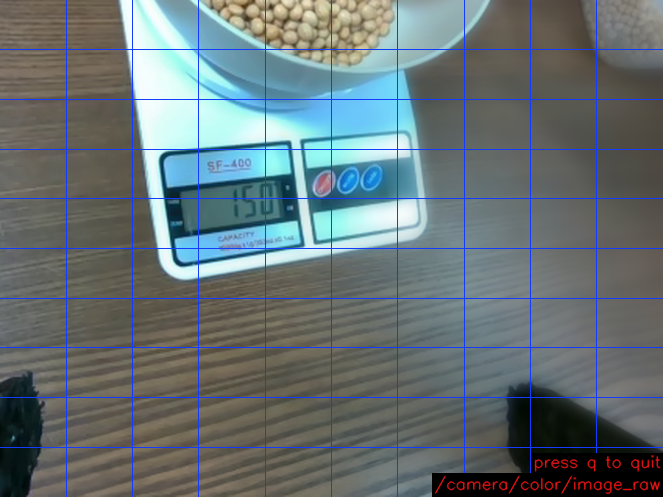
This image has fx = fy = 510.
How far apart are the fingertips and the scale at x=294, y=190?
Measured at the fingertips, my distance to the scale at x=294, y=190 is 177mm.
